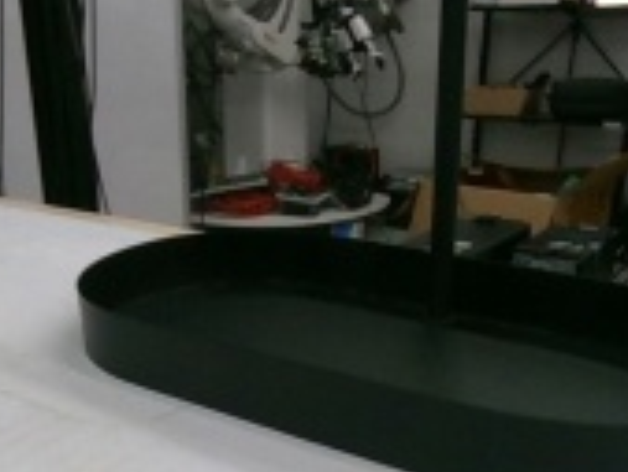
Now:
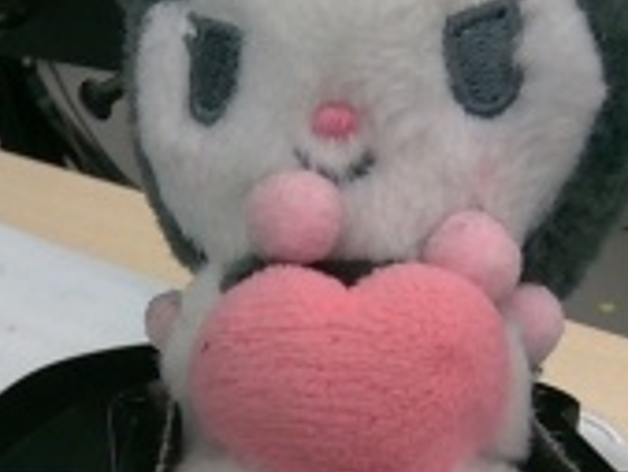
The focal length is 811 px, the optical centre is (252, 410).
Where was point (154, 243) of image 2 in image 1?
hidden
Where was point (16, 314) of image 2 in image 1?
hidden
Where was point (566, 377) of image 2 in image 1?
hidden
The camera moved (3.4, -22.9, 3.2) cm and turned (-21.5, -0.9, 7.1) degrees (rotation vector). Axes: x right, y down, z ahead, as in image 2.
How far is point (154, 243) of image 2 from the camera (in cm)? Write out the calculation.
Same point in image 1: hidden, so can't triangulate
Depth ≈ 48.5 cm
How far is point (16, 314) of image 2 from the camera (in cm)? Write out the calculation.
Same point in image 1: hidden, so can't triangulate
Depth ≈ 43.0 cm
